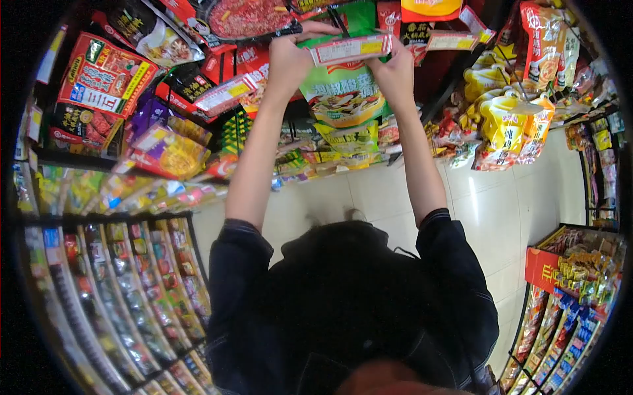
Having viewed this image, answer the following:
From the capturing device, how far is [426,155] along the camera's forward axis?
0.315 meters

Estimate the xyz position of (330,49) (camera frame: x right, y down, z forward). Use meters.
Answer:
(0.009, -0.182, 0.208)

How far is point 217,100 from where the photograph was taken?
253mm

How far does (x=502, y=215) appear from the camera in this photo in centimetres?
115.7

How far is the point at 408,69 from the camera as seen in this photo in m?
0.239

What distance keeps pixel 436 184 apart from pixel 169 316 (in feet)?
5.918

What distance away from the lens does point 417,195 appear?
0.366 m

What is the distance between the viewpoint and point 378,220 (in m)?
1.563

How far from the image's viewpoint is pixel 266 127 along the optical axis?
28.5cm

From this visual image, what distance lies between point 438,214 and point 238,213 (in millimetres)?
374

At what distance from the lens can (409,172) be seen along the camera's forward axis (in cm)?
35.4

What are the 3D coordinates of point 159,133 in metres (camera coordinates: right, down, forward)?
(-0.293, -0.107, 0.262)

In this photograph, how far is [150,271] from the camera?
1.025 metres

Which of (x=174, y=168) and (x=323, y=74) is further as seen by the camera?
(x=174, y=168)

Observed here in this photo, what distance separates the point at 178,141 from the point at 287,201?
1082 mm

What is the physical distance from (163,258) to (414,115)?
1812mm

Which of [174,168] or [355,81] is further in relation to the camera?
[174,168]

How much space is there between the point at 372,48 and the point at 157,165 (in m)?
0.622

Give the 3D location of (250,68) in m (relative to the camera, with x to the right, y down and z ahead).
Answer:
(-0.155, -0.266, 0.352)

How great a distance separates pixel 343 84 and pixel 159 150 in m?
0.518
